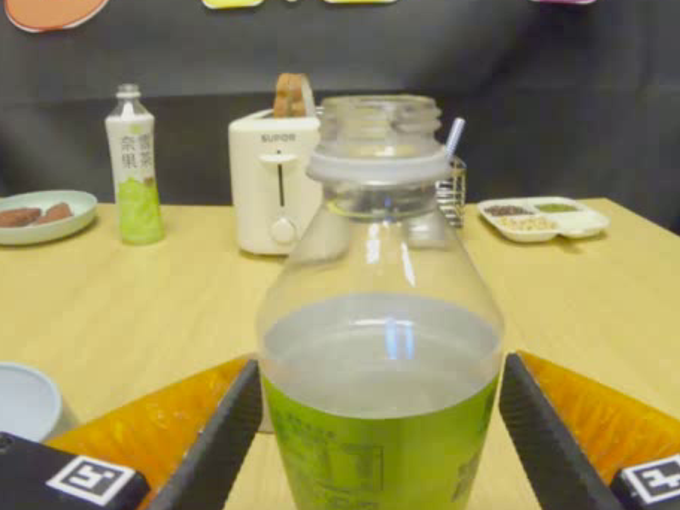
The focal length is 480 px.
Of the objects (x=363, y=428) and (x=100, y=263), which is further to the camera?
(x=100, y=263)

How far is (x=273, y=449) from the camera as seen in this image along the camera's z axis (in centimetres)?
23.7

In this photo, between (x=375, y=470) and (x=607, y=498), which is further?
(x=375, y=470)

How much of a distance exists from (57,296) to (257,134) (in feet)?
0.91

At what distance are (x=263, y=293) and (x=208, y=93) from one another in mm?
469

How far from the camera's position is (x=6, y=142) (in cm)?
75.3

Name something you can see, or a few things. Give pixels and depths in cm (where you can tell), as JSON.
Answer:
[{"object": "white toaster", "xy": [272, 184], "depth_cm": 49.1}, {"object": "clear bottle", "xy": [381, 366]}, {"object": "divided snack tray", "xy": [545, 218], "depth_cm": 57.4}, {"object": "small green-labelled bottle", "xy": [136, 166], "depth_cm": 52.9}]

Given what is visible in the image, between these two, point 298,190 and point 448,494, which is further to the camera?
point 298,190

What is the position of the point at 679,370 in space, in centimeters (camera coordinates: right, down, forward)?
(22.7, 10.6, 26.4)

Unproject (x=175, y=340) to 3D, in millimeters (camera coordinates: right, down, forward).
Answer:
(-125, 79, 347)

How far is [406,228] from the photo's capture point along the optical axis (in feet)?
0.37

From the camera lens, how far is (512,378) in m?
0.14

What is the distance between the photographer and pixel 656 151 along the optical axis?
28.81 inches

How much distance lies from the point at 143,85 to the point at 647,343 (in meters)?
0.82

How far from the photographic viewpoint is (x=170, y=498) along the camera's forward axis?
0.09 meters

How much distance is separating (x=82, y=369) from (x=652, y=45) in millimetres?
982

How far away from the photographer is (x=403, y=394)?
0.346ft

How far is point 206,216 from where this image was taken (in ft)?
2.28
